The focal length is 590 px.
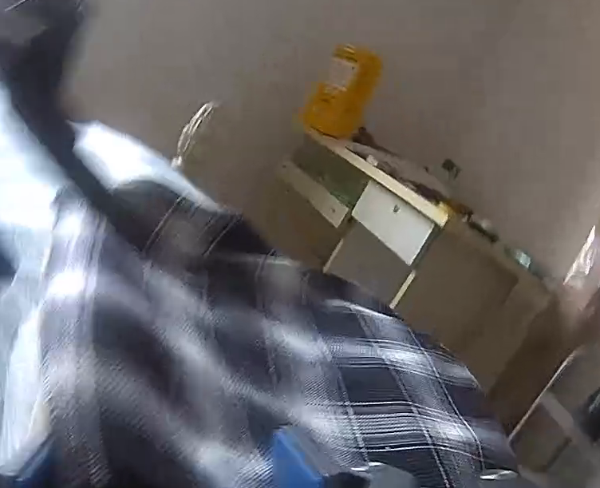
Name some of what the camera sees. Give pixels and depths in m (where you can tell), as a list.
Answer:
- wooden desk [416, 245]: 1.193 m
- yellow container [341, 89]: 1.643 m
- shirt [257, 355]

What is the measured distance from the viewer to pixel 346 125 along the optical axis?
1.661 meters

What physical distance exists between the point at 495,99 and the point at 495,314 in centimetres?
77.4

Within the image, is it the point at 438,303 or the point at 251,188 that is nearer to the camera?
the point at 438,303

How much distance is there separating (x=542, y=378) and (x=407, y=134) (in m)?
0.939

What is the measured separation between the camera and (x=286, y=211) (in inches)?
71.17

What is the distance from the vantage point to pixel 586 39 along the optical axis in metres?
1.544

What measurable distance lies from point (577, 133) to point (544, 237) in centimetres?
31.0

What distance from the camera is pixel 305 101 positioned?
1.776 m

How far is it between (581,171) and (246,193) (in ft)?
3.266

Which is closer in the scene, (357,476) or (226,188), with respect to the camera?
(357,476)

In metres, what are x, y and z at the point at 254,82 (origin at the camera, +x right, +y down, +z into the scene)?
(-0.122, -0.480, 1.716)

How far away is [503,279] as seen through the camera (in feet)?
4.184

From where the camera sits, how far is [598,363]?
113.1 cm

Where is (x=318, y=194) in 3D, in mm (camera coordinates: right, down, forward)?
(51, -130, 1564)

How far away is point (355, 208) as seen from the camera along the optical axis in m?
1.407

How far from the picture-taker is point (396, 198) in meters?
1.289

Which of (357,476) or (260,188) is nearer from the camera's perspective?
(357,476)
